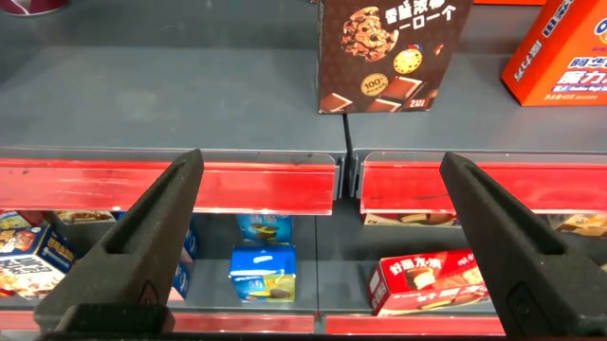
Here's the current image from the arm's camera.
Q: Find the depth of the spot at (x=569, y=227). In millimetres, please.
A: Its depth is about 611 millimetres.
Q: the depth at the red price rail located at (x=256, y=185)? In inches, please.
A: Its depth is about 8.8 inches.
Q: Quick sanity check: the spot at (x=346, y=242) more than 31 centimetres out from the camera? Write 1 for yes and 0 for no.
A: 1
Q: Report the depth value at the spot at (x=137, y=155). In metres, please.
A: About 0.223 metres from the camera.
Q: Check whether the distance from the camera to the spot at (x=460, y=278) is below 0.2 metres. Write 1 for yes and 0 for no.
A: 0
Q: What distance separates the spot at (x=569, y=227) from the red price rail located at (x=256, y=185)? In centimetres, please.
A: Straight line: 69.3 centimetres.
